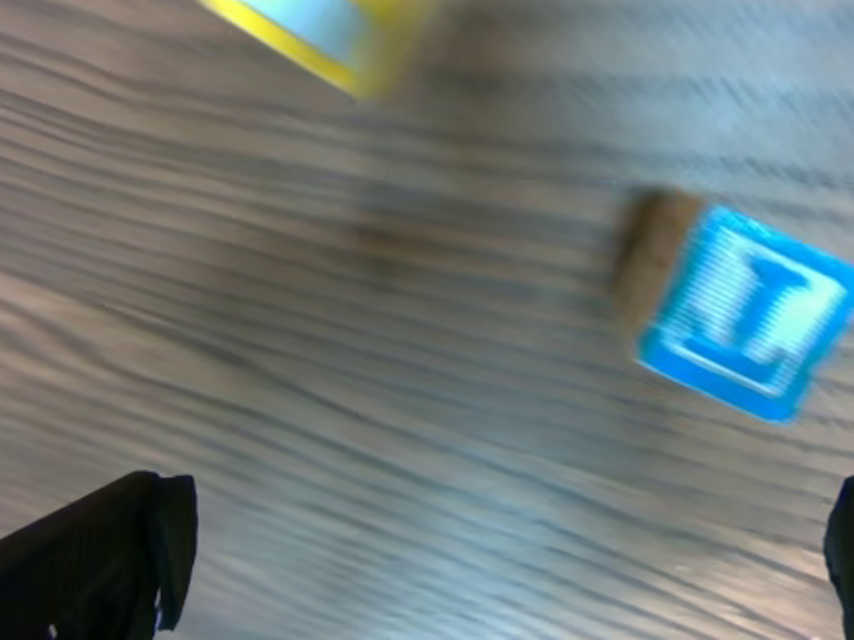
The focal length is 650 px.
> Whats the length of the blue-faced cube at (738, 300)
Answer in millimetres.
I'd say 43 millimetres.
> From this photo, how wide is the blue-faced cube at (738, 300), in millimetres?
I'd estimate 29 millimetres.
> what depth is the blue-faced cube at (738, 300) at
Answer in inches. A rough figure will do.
The camera is 4 inches from the blue-faced cube at (738, 300).
